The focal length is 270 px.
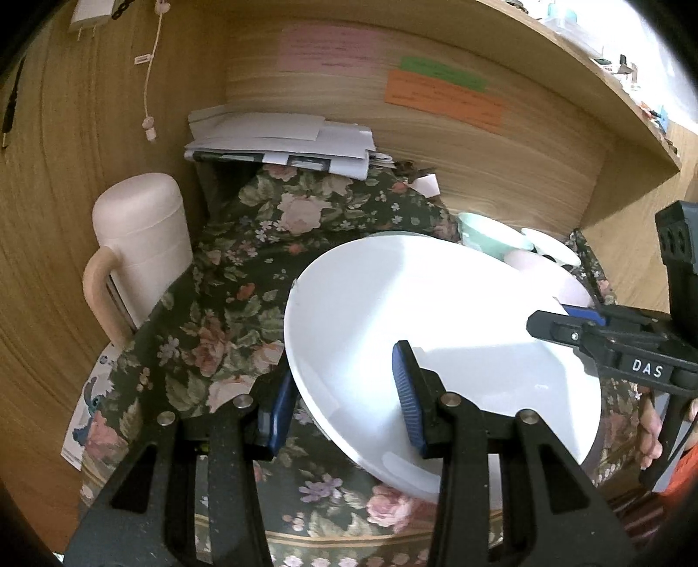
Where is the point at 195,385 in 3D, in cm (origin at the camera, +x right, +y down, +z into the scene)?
(-13.3, 9.1, 19.3)

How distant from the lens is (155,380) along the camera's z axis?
0.151m

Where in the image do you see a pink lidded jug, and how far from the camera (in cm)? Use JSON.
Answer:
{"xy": [140, 236], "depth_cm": 14.4}

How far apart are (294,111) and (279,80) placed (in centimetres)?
6.2

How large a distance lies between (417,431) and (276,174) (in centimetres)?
28.0

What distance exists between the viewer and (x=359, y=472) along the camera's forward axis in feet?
0.493

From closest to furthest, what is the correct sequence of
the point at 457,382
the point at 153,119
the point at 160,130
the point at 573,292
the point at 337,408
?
the point at 337,408, the point at 457,382, the point at 153,119, the point at 160,130, the point at 573,292

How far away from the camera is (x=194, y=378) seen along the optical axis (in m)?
0.195

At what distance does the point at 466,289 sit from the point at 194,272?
22.1cm

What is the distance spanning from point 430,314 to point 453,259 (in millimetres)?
54

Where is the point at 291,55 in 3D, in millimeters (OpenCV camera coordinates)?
(-88, -346, 295)

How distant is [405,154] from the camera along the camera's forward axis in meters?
0.409

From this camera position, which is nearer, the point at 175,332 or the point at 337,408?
the point at 337,408

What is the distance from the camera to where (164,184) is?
157 millimetres

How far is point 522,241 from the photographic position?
40.5 centimetres

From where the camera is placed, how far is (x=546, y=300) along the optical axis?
0.164 metres

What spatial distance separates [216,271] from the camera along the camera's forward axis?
0.876 ft

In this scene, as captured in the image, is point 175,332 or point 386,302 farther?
point 175,332
